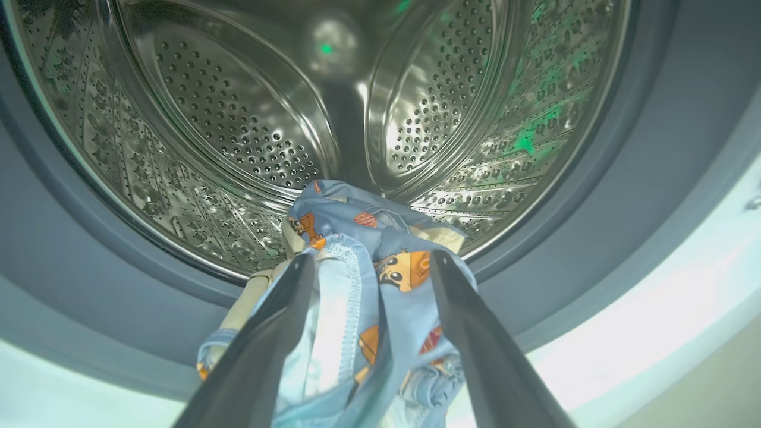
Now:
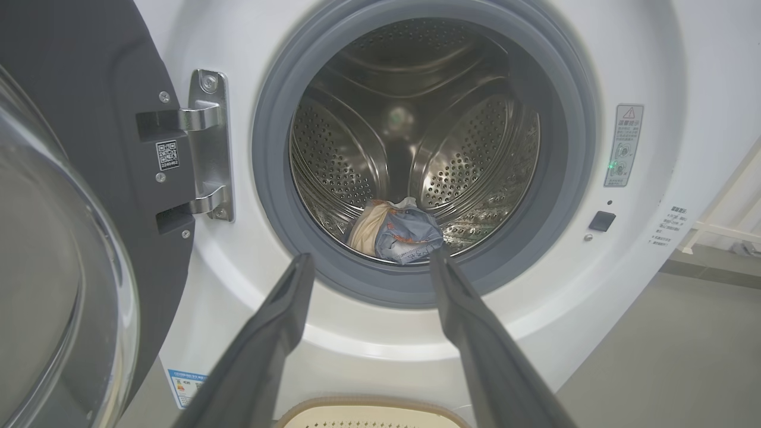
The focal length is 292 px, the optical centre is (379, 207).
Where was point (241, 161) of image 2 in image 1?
out of view
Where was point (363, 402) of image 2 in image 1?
out of view
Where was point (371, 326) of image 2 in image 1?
out of view
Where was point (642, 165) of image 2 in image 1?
out of view
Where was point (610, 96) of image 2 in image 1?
out of view
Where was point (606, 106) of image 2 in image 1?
out of view
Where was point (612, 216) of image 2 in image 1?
out of view
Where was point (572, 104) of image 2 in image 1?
out of view
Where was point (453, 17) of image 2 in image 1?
out of view
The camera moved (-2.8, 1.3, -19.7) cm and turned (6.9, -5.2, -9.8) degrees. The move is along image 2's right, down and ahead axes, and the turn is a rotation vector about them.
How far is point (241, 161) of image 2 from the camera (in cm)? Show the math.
Same point in image 1: out of view, so can't triangulate
Depth ~ 26.1 cm
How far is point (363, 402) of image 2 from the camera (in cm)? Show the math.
Same point in image 1: out of view, so can't triangulate
Depth ~ 39.9 cm
